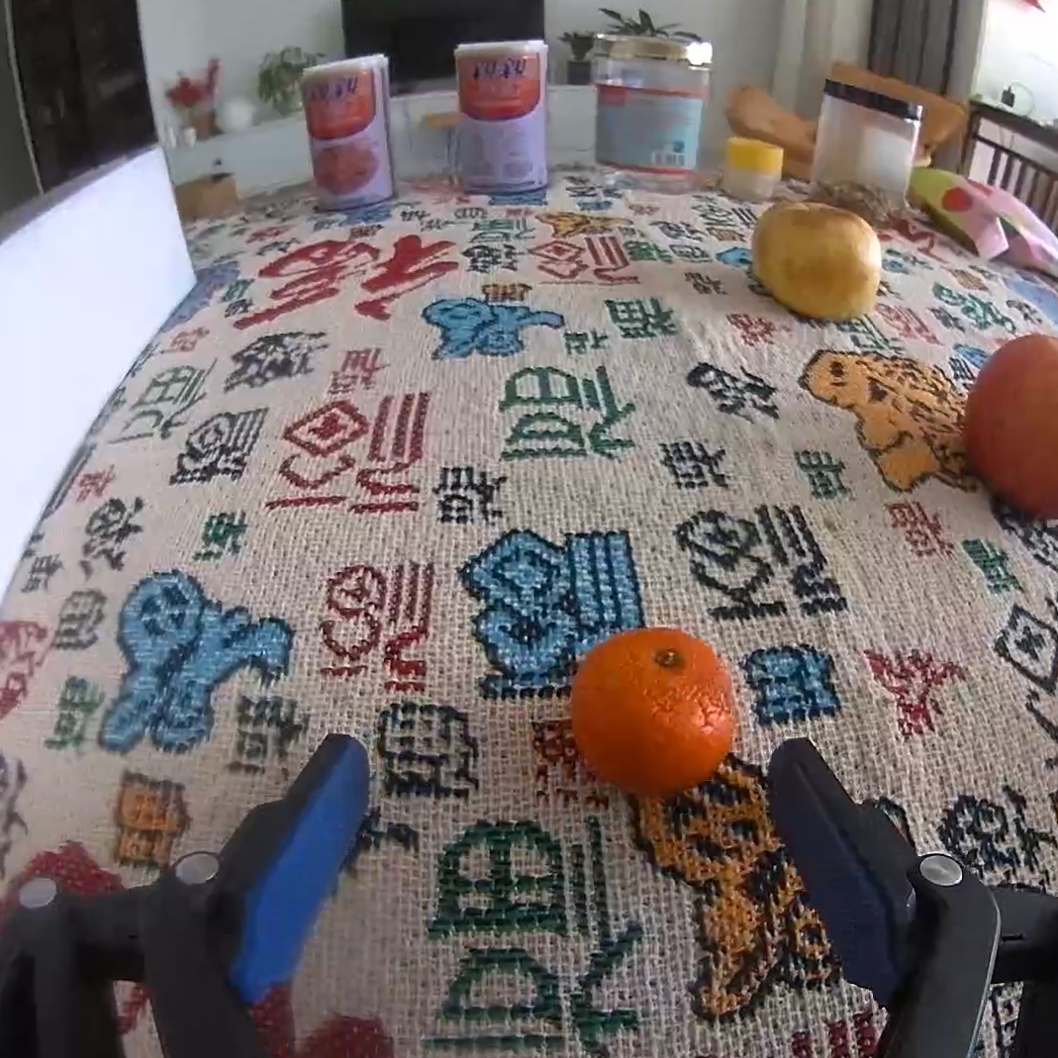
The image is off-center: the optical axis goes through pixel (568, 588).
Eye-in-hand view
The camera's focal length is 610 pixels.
Estimate the offset from the camera to the yellow pear in cm, expressed along x forward, y right, z up. Answer: (22.6, 11.2, 14.2)
How many cm is the red apple from the camera along each axis? The axes are x forward, y right, z up; give signed x, y, z. Answer: (15.4, 16.2, 5.2)
